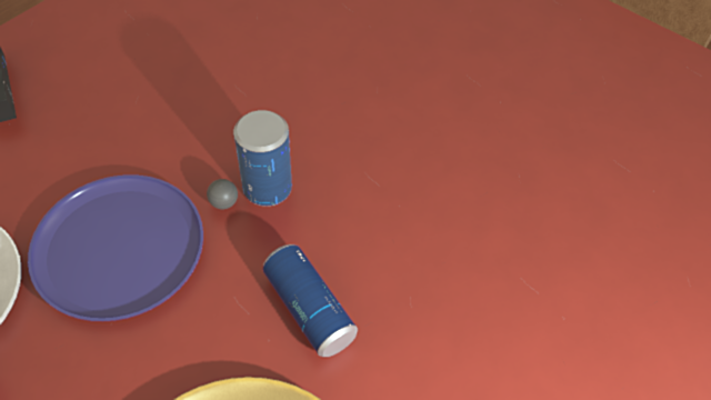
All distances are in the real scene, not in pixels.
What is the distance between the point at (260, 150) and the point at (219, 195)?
4 inches

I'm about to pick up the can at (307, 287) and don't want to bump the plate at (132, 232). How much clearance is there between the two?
3 inches

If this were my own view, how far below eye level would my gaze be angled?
55 degrees

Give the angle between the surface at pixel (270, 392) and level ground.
31 degrees

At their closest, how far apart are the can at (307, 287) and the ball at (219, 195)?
4 inches

